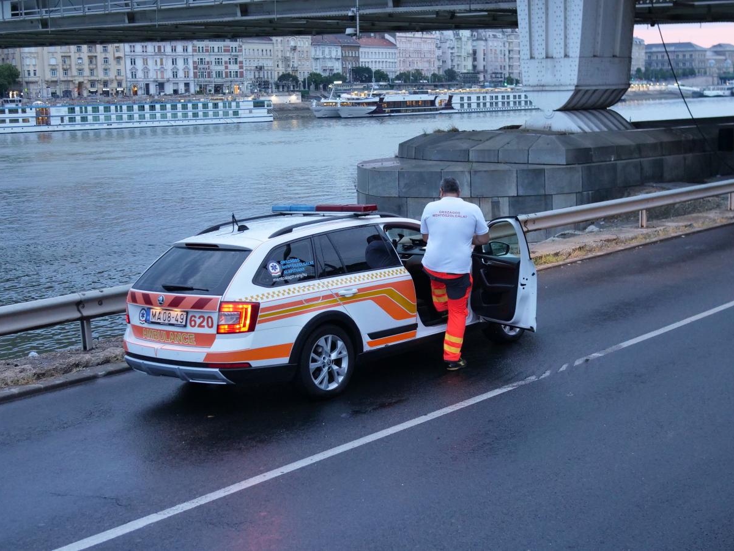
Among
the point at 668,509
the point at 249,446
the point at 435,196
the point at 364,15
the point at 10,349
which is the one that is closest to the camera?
the point at 668,509

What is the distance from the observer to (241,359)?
7.23 meters

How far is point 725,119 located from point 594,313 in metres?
29.6

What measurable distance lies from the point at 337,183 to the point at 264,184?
3517 millimetres

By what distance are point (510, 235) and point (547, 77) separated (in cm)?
1424

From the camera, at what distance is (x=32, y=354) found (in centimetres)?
978

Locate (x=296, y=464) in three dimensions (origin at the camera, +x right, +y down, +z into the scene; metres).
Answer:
(-0.45, 1.21, 6.40)

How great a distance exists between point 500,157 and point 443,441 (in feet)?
55.1

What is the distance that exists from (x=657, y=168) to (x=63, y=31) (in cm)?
3281

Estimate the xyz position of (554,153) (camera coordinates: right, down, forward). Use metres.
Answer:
(4.16, -2.71, 21.92)

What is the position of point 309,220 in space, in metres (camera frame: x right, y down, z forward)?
(-0.49, -0.47, 8.43)

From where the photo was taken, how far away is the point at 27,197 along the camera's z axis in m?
41.7

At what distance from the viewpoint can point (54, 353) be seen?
9595 millimetres

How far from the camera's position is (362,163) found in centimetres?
2446

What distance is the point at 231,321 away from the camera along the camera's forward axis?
7.24 meters

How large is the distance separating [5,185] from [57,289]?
27309mm

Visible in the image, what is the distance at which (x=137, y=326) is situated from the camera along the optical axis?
7809 millimetres

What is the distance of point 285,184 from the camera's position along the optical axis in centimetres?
4313

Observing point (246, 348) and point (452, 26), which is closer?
point (246, 348)

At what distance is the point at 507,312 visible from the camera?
29.3 ft

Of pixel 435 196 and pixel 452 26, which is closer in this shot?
pixel 435 196

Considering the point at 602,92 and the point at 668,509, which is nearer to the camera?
the point at 668,509

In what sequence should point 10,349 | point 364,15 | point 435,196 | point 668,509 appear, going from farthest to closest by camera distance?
1. point 364,15
2. point 435,196
3. point 10,349
4. point 668,509
